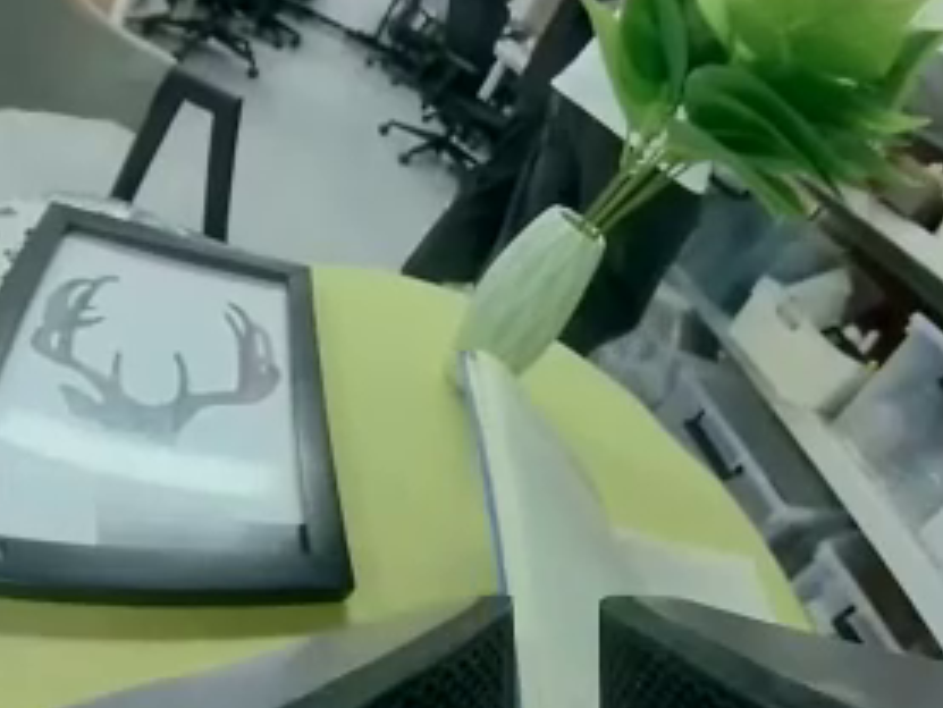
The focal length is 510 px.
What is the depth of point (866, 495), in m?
0.875
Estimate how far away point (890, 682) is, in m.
0.055
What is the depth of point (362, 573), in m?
0.194
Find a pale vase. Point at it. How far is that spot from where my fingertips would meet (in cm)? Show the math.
Where the fingertips would meet: at (584, 582), depth ≈ 11.0 cm
Pale vase: at (542, 274), depth ≈ 27.7 cm
Forward = object depth − fingertip depth = 27.7 − 11.0 = 16.7 cm
Right of the fingertips ≈ -1.2 cm
Down from the fingertips ≈ -9.3 cm
Straight-line distance = √(forward² + right² + down²) = √(16.7² + (-1.2)² + (-9.3)²) = 19.2 cm
